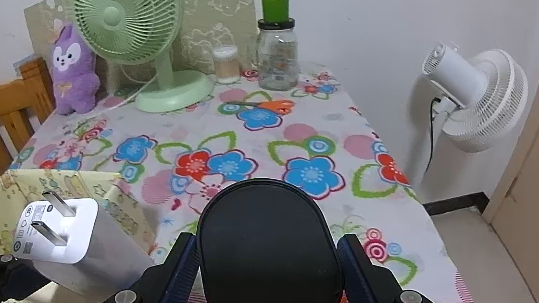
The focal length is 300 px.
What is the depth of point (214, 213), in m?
0.13
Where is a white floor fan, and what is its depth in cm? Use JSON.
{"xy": [482, 103], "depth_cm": 55.3}
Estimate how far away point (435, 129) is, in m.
0.68
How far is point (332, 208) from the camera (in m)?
0.34
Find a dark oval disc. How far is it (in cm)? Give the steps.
Location: (271, 272)
Edges: (201, 272), (335, 251)
Size in pixels = √((335 − 201)² + (272 − 251)²) = 136 px
Physical size ≈ 5.4 cm
Distance = focal length × physical size ÷ size in pixels = 300 × 5.4 ÷ 136 = 11.9 cm
